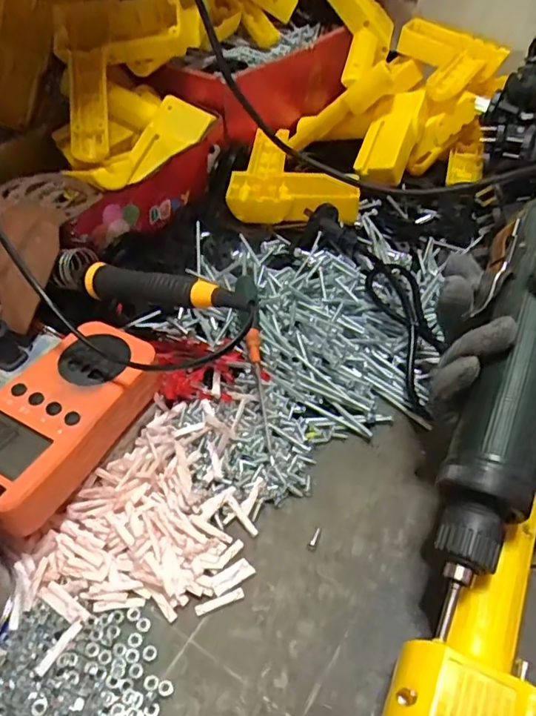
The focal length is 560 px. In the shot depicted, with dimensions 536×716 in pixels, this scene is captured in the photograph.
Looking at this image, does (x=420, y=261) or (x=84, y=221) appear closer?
(x=84, y=221)

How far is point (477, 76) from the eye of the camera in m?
0.588

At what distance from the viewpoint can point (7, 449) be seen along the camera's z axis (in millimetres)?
297

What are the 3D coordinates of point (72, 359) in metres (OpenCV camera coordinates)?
(-0.117, 0.001, 0.338)

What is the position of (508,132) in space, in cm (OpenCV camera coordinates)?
(21.9, -20.5, 51.3)

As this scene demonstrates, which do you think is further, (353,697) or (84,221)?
(84,221)

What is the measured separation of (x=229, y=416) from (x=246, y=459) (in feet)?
0.110

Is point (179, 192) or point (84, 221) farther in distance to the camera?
point (179, 192)

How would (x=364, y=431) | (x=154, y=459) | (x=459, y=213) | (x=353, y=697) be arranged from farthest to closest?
(x=459, y=213) > (x=364, y=431) > (x=154, y=459) > (x=353, y=697)

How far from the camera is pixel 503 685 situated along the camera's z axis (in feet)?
0.742

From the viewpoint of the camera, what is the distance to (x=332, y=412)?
15.27 inches

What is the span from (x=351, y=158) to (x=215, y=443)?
1.361 ft

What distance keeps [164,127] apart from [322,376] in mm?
275

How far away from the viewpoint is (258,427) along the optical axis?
0.373 m

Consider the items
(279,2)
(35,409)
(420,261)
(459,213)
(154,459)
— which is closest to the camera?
(35,409)

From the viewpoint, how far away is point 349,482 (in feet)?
1.168

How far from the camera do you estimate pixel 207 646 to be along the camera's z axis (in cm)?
28.8

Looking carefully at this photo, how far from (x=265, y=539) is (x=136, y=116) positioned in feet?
1.300

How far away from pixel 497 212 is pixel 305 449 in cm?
27.2

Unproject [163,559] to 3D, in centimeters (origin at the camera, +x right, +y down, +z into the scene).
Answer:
(-5.7, 11.0, 30.7)

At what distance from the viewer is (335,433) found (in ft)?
1.241

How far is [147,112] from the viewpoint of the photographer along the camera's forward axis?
51.6cm

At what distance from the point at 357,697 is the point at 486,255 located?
0.364 m
